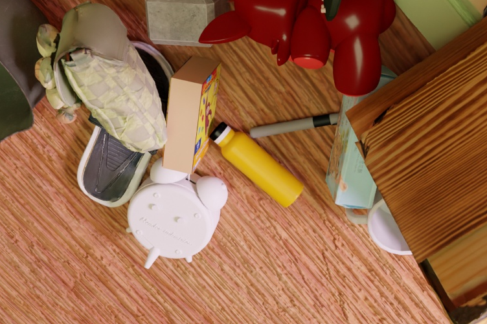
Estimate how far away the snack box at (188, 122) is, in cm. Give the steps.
Opposite edges: (198, 56), (185, 173)
Physical span ≈ 15.3 cm
Apparent span = √((198 − 185)² + (173 − 56)²) = 118 px
Focal length ≈ 590 px
Distance from the camera = focal length × physical span / apparent span = 590 × 15.3 / 118 = 76.5 cm
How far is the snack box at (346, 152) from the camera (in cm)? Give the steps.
Opposite edges: (382, 66), (357, 208)
Physical span ≈ 18.2 cm
Apparent span = √((382 − 357)² + (208 − 66)²) = 144 px
Distance from the camera = focal length × physical span / apparent span = 590 × 18.2 / 144 = 74.6 cm
